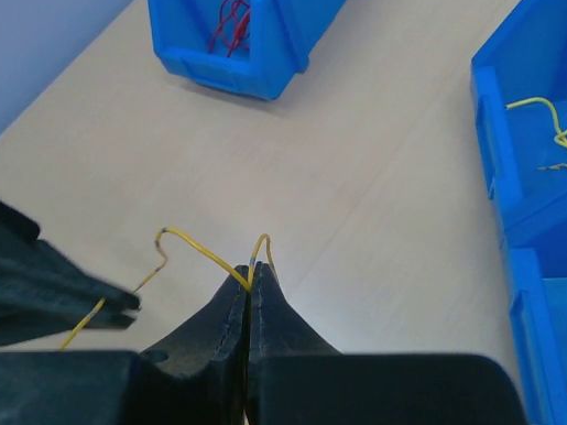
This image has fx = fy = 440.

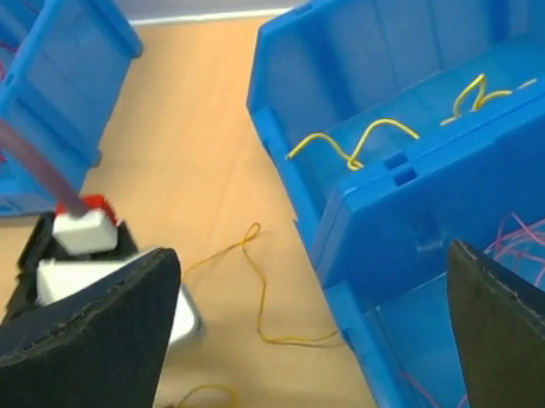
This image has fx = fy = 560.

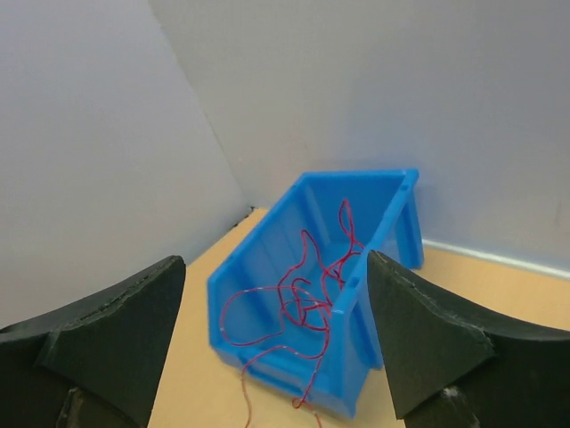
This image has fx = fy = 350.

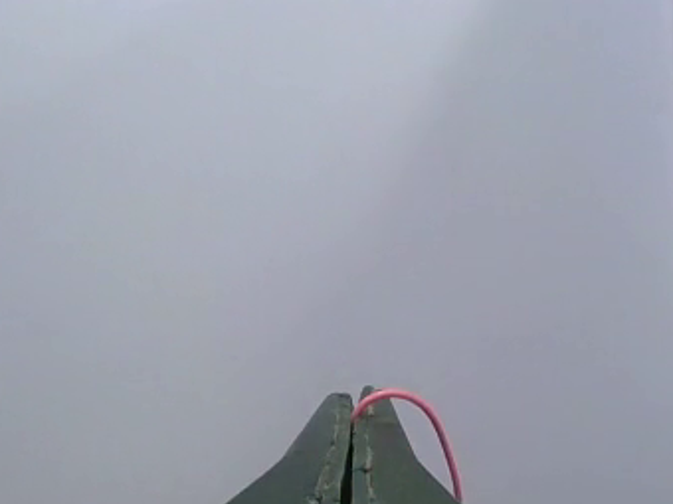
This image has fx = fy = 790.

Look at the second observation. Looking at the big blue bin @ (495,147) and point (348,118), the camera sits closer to the big blue bin @ (495,147).
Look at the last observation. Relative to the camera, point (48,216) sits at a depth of 71.4 centimetres.
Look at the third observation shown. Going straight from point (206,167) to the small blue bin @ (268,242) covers 30.4 centimetres.
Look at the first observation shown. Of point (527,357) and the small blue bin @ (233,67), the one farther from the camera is the small blue bin @ (233,67).
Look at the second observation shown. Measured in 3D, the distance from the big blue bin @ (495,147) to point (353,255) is 9.1 centimetres.
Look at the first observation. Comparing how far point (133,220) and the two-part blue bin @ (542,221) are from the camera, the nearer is the two-part blue bin @ (542,221).
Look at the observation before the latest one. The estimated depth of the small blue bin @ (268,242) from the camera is 40.1 centimetres.
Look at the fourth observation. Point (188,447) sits 73.6 centimetres from the camera.
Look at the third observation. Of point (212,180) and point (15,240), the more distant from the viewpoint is point (212,180).
